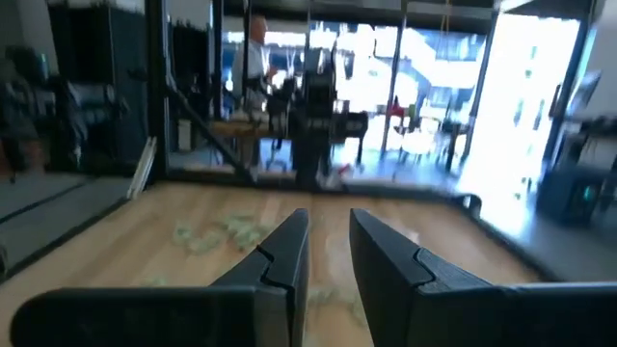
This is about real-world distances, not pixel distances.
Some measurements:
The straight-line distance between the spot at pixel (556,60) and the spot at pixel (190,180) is 4.65 m.
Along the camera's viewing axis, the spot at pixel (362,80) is 4.11 m out.
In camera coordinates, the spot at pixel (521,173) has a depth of 4.10 m.
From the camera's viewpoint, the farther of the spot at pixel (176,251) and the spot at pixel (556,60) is the spot at pixel (556,60).
